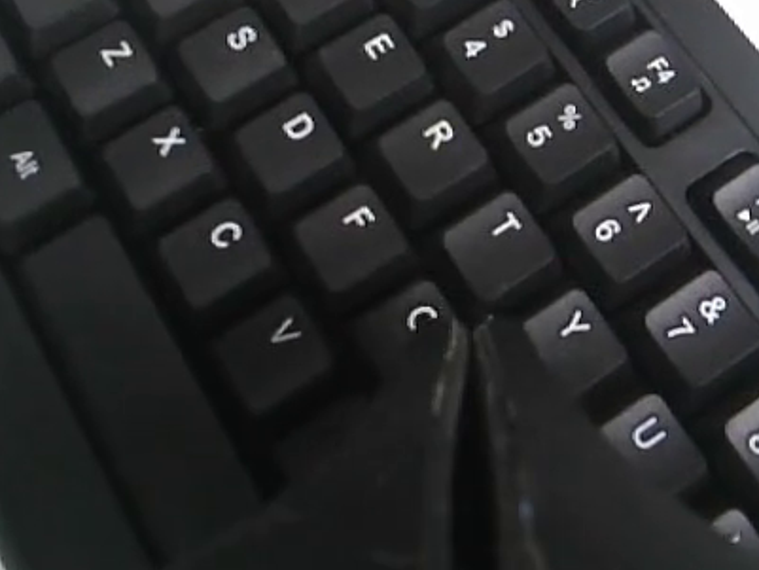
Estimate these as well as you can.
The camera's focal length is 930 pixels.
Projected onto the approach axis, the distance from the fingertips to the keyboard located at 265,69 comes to 5 centimeters.
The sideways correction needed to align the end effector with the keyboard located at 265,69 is 3 centimeters left.
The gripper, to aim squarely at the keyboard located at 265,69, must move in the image up.
